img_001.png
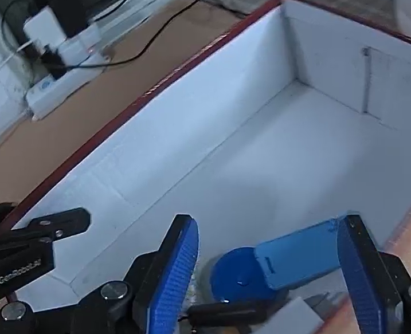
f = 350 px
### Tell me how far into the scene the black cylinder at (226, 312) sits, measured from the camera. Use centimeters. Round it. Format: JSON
{"value_cm": 22}

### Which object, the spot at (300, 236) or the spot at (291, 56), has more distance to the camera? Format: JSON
{"value": "spot at (291, 56)"}

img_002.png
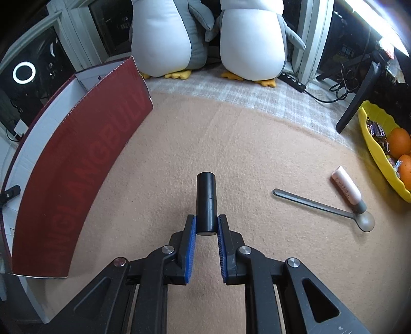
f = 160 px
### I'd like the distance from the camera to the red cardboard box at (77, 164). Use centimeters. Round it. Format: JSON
{"value_cm": 13}

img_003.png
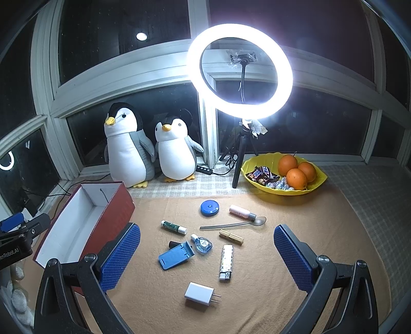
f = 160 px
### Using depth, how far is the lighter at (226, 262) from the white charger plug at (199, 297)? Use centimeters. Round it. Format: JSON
{"value_cm": 9}

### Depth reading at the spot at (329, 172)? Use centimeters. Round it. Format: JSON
{"value_cm": 52}

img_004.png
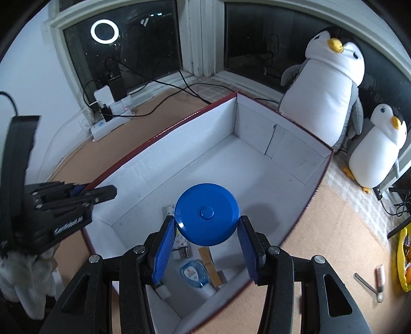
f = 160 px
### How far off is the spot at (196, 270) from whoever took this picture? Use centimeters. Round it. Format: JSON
{"value_cm": 18}

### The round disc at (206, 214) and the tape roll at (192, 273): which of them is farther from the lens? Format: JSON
{"value": "tape roll"}

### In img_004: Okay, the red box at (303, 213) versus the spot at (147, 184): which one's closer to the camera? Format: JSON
{"value": "red box at (303, 213)"}

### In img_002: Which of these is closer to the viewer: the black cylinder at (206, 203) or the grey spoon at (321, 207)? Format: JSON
{"value": "black cylinder"}

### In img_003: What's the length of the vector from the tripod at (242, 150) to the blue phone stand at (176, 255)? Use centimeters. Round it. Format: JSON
{"value_cm": 34}

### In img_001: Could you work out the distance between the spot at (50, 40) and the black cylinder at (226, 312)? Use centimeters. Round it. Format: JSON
{"value_cm": 41}

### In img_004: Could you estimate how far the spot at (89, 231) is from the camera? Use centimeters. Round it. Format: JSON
{"value_cm": 14}

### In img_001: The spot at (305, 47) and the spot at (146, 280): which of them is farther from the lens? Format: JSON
{"value": "spot at (305, 47)"}

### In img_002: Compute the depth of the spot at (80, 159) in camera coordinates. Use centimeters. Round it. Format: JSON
{"value_cm": 14}

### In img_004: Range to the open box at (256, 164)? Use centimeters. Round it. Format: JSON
{"value_cm": 28}

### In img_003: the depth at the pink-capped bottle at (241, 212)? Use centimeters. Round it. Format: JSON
{"value_cm": 39}

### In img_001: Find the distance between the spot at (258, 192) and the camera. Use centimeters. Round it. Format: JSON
{"value_cm": 29}

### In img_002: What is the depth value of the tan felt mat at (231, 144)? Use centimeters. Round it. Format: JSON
{"value_cm": 19}

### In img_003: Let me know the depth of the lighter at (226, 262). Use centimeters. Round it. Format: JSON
{"value_cm": 29}

